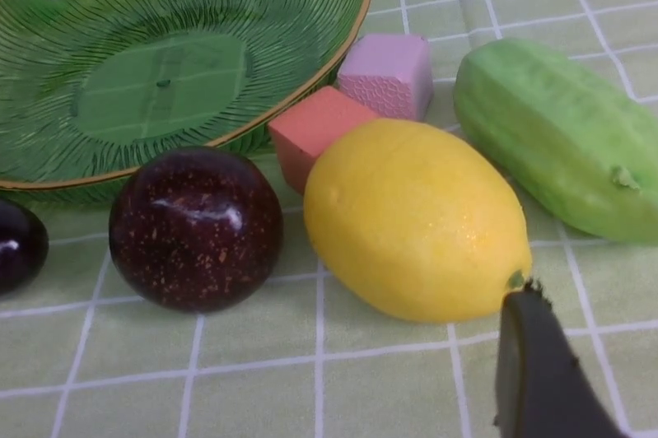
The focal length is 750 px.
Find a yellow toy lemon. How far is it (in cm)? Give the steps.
Pixel: (414, 220)
Endpoints: (355, 294), (479, 154)
Apparent span = √((479 − 355)² + (294 − 154)²) = 187 px
Physical span ≈ 6.8 cm
Depth = focal length × physical span ÷ apparent span = 750 × 6.8 ÷ 187 = 27.3 cm
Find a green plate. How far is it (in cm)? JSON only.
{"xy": [140, 53], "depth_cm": 47.2}
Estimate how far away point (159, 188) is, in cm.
28.1
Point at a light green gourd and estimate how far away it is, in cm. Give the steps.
Pixel: (576, 140)
Endpoints: (538, 201), (615, 87)
Apparent span = √((615 − 538)² + (201 − 87)²) = 138 px
Physical span ≈ 5.4 cm
Depth = focal length × physical span ÷ apparent span = 750 × 5.4 ÷ 138 = 29.3 cm
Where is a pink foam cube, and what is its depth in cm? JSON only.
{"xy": [385, 70], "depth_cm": 35.0}
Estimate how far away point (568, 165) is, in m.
0.283
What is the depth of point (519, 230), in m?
0.263
